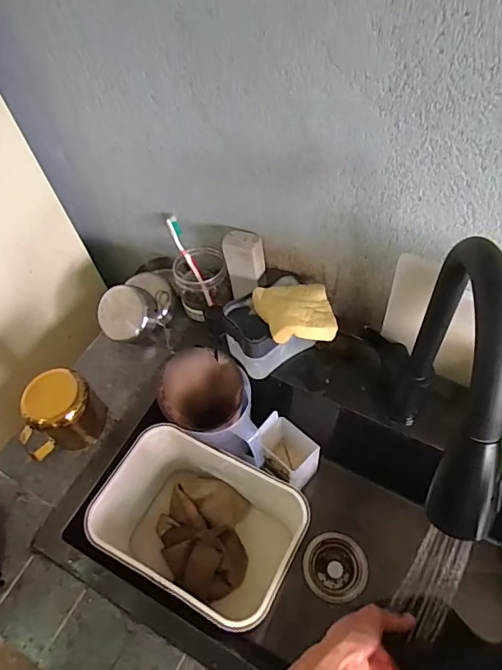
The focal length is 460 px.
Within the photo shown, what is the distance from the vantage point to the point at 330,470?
89.8 cm

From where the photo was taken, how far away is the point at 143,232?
0.868 meters

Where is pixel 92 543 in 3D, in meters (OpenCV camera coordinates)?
(-0.213, 0.279, 0.621)

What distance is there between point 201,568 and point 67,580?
203mm

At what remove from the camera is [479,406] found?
0.328 m

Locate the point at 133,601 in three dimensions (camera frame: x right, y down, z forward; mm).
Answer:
(-150, 338, 588)

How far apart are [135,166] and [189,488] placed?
54.0cm

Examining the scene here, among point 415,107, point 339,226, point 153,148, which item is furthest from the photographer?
point 153,148

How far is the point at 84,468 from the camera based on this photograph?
69.2 centimetres

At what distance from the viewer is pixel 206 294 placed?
79.7 cm

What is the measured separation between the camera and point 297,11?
427mm

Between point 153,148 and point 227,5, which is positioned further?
point 153,148

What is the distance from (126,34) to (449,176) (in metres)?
0.405

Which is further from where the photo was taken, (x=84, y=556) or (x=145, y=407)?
(x=145, y=407)

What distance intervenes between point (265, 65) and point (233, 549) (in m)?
0.686

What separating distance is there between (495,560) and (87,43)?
2.905 feet

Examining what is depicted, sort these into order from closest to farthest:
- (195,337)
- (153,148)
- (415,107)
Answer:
(415,107)
(153,148)
(195,337)

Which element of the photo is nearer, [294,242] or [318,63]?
[318,63]

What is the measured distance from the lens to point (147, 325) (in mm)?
778

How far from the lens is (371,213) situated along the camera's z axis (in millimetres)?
566

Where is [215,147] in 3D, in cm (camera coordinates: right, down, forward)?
(-4.7, -24.7, 60.9)

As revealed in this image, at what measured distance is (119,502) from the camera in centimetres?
71.5

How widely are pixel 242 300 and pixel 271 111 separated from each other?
0.283 m
